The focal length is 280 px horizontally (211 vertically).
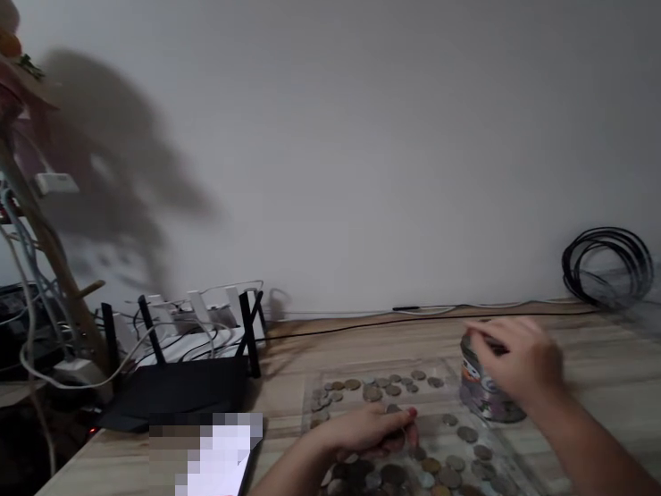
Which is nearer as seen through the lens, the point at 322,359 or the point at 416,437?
the point at 416,437

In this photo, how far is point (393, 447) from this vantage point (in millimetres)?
313

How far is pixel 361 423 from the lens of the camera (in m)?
0.291

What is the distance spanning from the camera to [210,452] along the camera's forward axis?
0.414 m

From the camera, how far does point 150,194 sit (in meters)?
0.666

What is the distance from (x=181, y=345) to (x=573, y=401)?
2.202 feet

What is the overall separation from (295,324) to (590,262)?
857mm

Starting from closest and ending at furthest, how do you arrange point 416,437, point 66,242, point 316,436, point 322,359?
1. point 316,436
2. point 416,437
3. point 322,359
4. point 66,242

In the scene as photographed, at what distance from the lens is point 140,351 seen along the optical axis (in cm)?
60.8

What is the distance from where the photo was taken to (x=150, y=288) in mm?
749

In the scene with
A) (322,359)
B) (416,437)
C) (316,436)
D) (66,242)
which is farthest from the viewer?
(66,242)

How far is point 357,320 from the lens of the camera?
738 millimetres

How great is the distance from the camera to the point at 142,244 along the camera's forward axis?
714 mm

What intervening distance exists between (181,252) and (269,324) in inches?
13.27

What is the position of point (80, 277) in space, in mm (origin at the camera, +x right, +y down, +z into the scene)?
(-659, 105, 782)

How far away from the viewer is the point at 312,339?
66.3 centimetres

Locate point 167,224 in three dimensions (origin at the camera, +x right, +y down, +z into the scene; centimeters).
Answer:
(-38.8, -7.2, 70.1)

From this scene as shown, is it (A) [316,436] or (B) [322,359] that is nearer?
(A) [316,436]

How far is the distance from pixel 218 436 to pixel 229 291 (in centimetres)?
33.5

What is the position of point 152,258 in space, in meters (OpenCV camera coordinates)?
(-0.438, 0.036, 0.723)

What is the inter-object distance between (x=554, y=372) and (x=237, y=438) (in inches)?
17.76

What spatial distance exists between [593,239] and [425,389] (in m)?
0.701

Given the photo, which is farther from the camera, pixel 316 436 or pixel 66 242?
pixel 66 242
